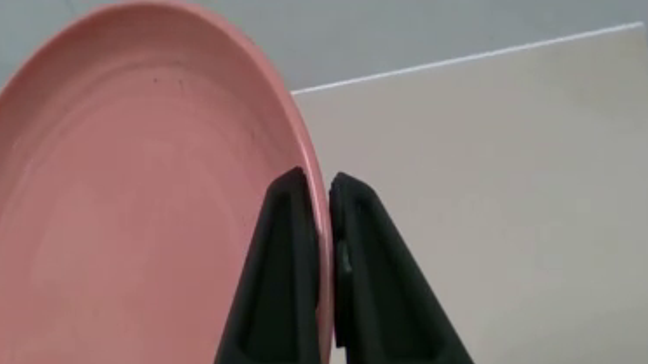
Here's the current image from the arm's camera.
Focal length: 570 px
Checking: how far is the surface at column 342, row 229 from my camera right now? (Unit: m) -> around 0.101 metres
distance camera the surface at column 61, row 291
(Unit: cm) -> around 16.7 centimetres
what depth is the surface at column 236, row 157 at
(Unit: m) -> around 0.143 metres
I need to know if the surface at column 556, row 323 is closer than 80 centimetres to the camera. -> yes
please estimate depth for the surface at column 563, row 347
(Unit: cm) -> around 31.5 centimetres
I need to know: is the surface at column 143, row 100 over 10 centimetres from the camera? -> yes
